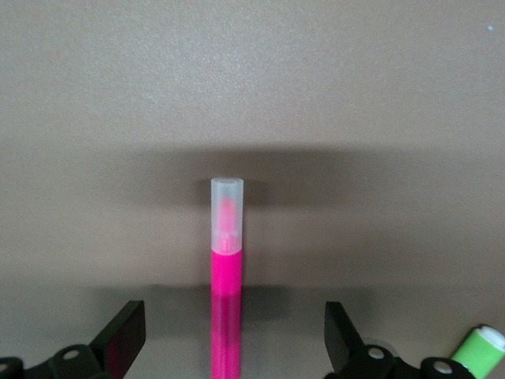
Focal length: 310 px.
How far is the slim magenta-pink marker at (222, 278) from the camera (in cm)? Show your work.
Actual span ~ 1.5 cm
Endpoints: (211, 278), (241, 278)
Apparent span = 241 - 211 = 30 px
Depth = focal length * actual span / apparent span = 310 * 1.5 / 30 = 15.5 cm
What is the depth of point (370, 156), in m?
0.146
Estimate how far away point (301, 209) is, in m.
0.152
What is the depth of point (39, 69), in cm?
13.4
